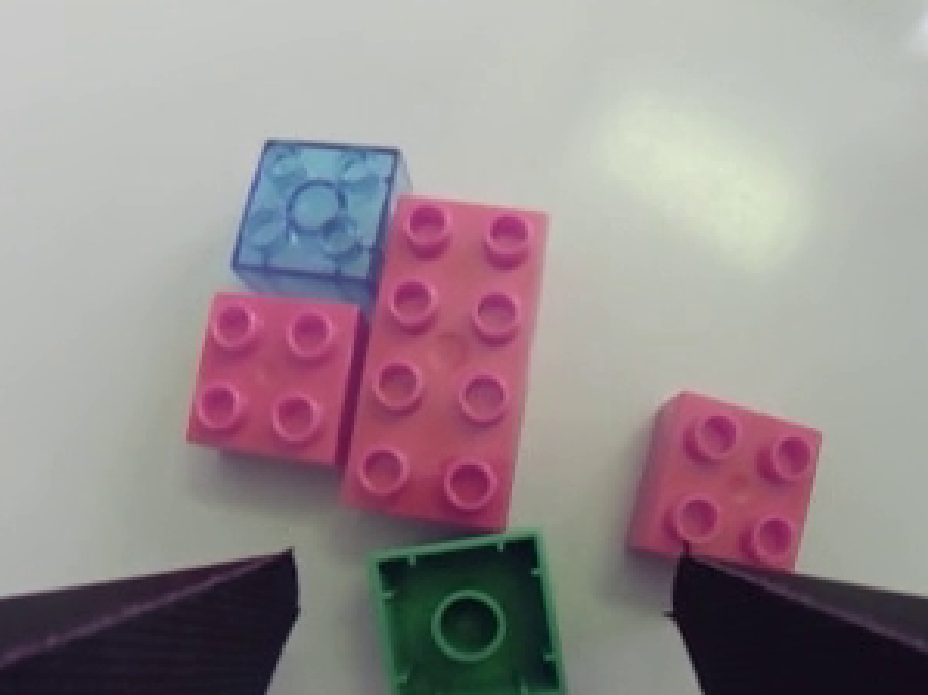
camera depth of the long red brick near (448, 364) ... 5.2 inches
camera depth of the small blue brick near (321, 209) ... 5.5 inches
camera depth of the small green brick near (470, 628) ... 5.0 inches
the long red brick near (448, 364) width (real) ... 1.2 inches
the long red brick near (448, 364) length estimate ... 2.5 inches
